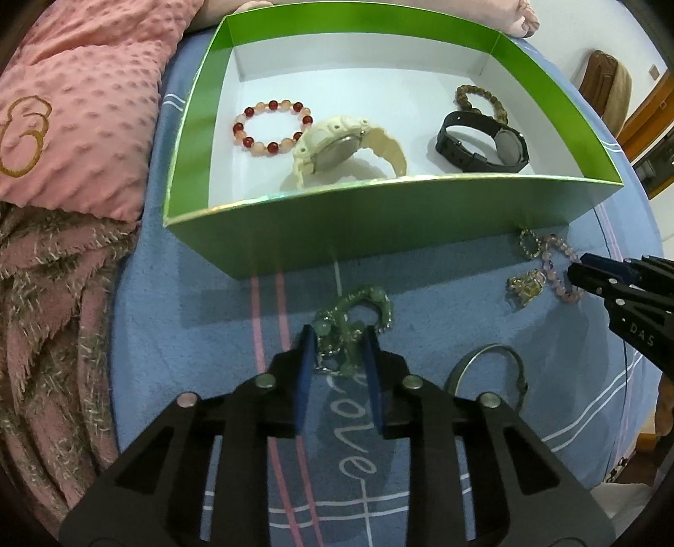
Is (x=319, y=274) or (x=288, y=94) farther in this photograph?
(x=288, y=94)

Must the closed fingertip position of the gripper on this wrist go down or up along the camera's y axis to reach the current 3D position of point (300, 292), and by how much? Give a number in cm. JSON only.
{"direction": "up", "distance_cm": 2.2}

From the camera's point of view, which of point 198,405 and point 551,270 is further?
point 551,270

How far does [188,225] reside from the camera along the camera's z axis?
0.072m

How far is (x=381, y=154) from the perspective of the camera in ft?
0.480

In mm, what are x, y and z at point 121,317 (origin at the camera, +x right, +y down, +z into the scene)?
(-142, 33, 125)

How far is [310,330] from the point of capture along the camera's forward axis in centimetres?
12.1

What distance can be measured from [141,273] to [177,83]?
0.209 metres

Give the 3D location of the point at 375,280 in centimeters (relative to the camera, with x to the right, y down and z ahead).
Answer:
(2.2, 0.6, 14.1)

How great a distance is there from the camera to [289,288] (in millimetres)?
138

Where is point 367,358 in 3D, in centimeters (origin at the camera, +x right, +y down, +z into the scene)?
(1.3, 3.8, 10.4)

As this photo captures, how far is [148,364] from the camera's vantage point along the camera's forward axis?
0.119 metres

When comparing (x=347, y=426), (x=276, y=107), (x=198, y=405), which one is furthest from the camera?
(x=276, y=107)

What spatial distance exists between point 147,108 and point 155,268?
13.7 centimetres

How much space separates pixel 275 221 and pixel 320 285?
62 mm

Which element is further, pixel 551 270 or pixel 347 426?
pixel 551 270

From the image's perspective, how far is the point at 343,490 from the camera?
0.106m

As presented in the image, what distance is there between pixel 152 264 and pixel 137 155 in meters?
0.082

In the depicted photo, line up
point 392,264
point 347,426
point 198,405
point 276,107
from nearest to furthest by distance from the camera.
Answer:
point 198,405, point 347,426, point 392,264, point 276,107

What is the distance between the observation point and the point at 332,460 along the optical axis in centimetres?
11.2

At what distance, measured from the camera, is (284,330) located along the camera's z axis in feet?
0.432

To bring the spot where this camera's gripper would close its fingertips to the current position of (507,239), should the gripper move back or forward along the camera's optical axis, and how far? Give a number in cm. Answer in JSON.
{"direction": "forward", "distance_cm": 2.2}

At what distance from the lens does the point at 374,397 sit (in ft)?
0.262

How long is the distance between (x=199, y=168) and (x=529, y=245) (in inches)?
8.31

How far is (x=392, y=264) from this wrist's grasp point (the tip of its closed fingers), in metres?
0.050

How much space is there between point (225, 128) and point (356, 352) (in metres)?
0.160

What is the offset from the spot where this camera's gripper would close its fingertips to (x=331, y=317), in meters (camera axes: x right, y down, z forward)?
(-0.002, -0.010, 0.001)
